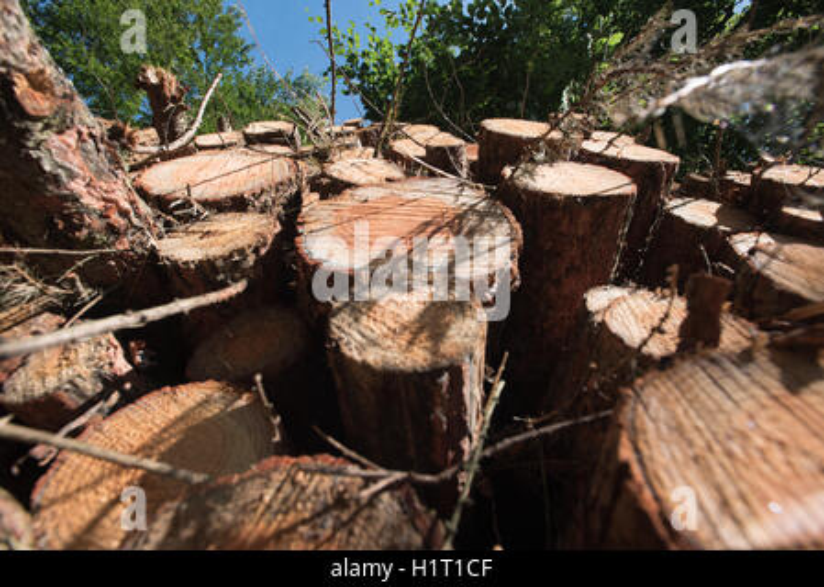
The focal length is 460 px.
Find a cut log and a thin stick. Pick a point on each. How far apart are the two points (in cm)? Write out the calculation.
Cut log: at (294, 514), depth ~ 36.0 cm
Thin stick: at (459, 466), depth ~ 38.6 cm
Offset across the image ~ 13.6 cm
Depth offset = 38.6 - 36.0 = 2.6 cm
Distance = sqrt(offset across the image**2 + depth offset**2) = sqrt(13.6**2 + 2.6**2) = 13.8 cm
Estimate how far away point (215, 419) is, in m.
0.506
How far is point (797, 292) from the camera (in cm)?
51.3
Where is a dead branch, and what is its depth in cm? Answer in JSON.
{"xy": [188, 134], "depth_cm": 98.4}
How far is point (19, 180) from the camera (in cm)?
55.6
